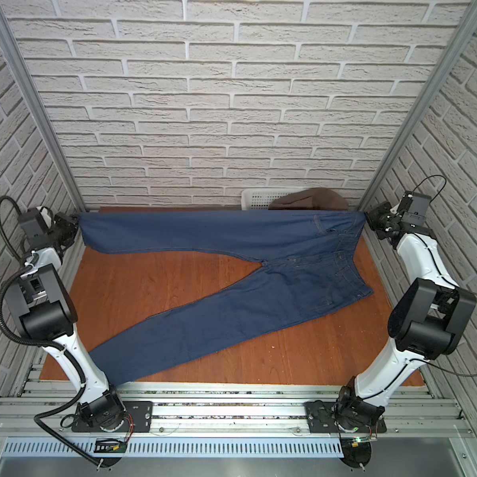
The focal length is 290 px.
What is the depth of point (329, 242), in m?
0.996
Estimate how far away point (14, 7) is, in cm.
72.9
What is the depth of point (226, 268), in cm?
107.2
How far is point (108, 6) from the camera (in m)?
0.730
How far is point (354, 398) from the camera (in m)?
0.653
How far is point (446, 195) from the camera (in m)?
0.820
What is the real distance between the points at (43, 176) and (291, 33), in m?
0.883
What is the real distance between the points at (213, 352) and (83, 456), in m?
0.401
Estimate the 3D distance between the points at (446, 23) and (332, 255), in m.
0.710
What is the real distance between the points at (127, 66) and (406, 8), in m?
0.758
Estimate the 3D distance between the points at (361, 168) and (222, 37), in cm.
71.3
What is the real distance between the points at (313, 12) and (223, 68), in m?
0.260
